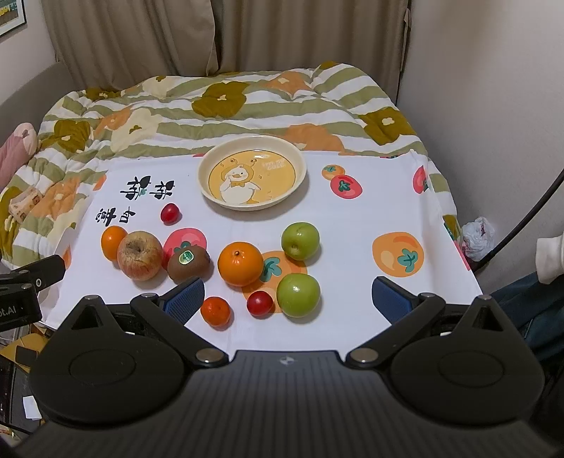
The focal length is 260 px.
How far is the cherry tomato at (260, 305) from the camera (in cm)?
32.2
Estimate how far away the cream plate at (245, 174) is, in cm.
46.3
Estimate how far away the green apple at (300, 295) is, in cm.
31.3
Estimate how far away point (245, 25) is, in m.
1.105
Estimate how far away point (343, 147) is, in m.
0.816
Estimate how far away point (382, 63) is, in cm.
126.6
